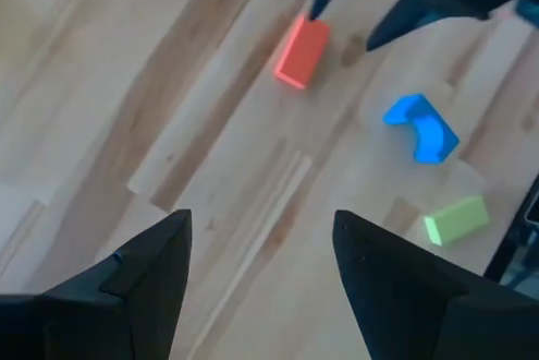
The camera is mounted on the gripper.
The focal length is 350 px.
Compared with the red-orange bar, is the yellow-green block at (460, 218) further right or left in the photo?

right

In the image, to move the red-orange bar to the yellow-green block at (460, 218), is the direction down or up?

down

